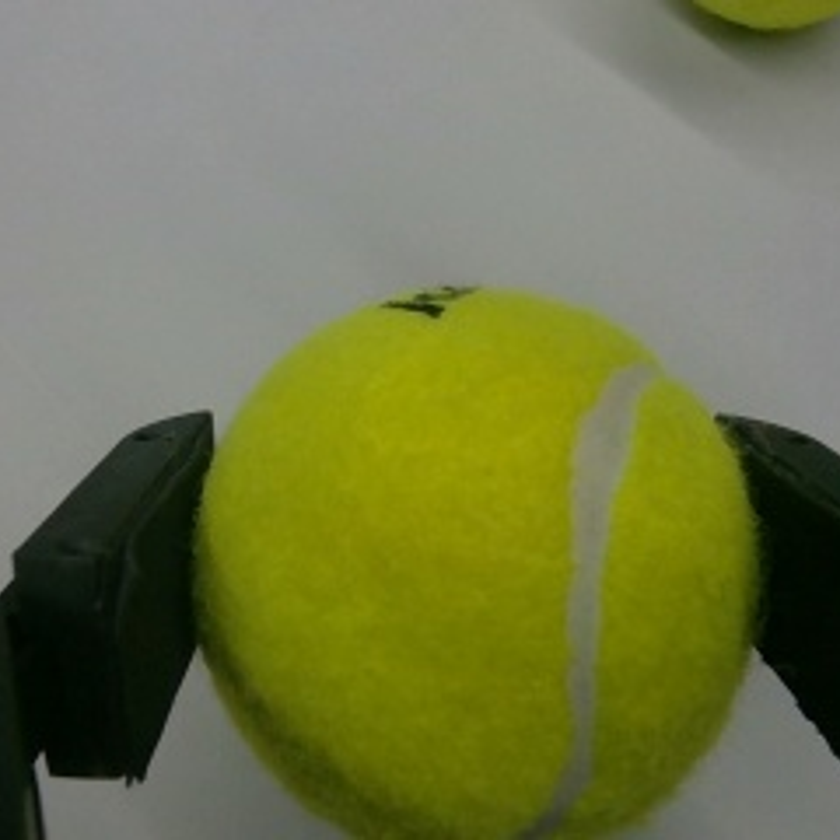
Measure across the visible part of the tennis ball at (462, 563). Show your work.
Actual span ≈ 5.8 cm
Edges: (197, 563), (754, 563)
Span in pixels = 754 - 197 = 557 px
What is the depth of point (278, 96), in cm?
19.2
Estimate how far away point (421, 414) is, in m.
0.07
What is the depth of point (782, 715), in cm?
14.5
